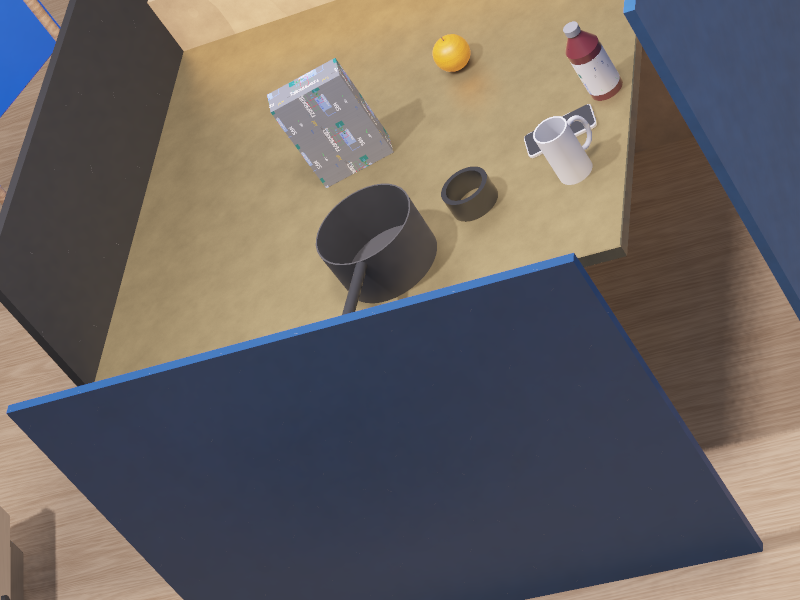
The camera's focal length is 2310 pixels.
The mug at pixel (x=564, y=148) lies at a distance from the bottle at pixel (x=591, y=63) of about 0.2 m.
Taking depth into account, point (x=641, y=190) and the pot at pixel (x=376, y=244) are 1.0 m apart.
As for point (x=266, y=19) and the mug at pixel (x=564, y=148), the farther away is point (x=266, y=19).
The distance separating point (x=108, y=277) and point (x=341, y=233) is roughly 0.6 m.
